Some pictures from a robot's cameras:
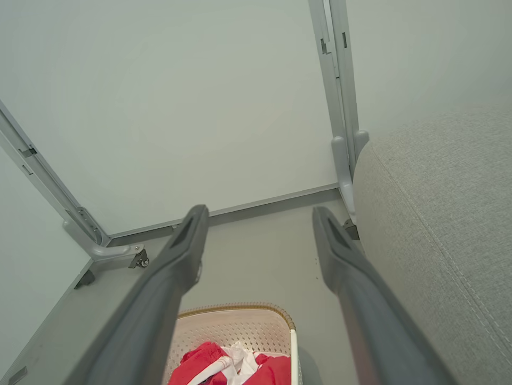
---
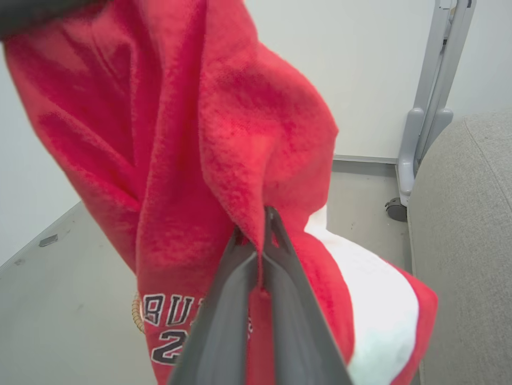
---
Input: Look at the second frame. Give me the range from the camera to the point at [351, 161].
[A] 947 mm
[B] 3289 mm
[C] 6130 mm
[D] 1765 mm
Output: A
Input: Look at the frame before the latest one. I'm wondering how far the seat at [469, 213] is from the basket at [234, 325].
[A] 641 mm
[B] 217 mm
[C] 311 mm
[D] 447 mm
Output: D
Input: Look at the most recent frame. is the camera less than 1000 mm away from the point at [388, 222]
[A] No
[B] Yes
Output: B
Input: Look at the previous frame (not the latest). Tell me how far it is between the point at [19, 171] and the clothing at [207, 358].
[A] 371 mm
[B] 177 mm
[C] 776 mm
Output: C
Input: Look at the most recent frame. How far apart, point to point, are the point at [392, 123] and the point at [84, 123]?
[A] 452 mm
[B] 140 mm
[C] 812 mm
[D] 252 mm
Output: C
